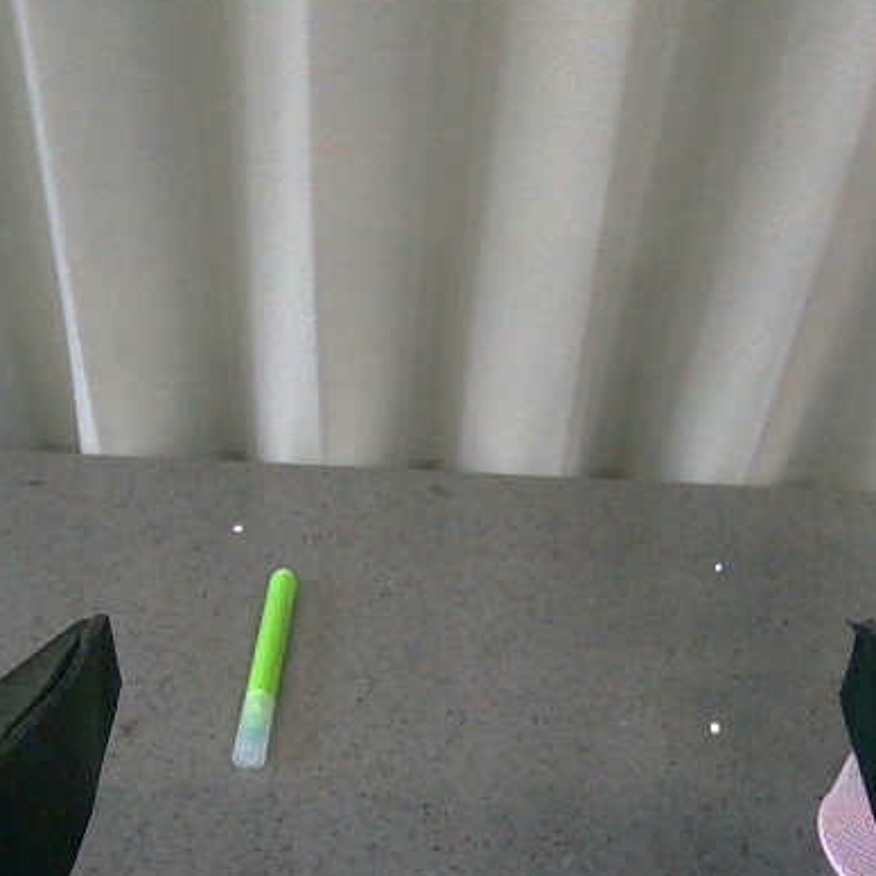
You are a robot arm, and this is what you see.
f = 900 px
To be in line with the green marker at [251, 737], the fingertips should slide 7.6 centimeters left.
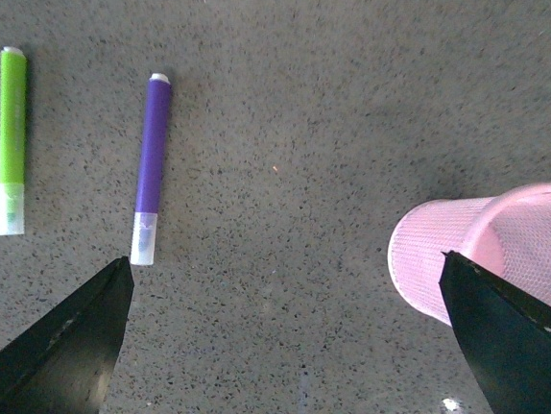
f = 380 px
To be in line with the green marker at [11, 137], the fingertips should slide 17.0 centimeters left.
